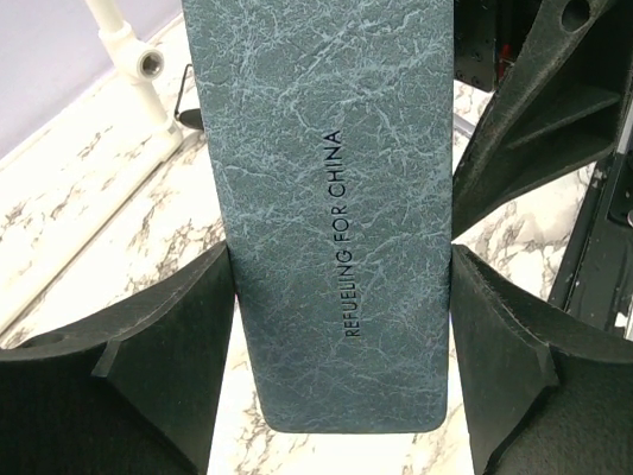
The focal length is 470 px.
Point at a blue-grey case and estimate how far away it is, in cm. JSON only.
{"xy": [320, 23], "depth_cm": 10.9}
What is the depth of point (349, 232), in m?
0.132
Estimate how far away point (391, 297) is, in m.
0.140
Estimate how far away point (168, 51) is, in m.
0.763
